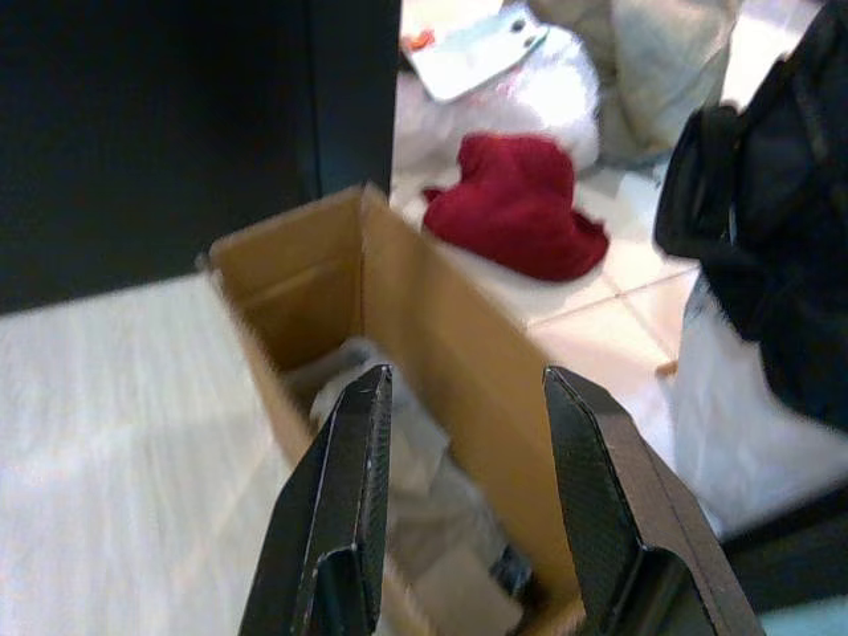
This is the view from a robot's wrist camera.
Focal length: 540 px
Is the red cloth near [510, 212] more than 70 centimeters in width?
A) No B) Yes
A

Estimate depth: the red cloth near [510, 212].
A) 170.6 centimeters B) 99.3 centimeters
B

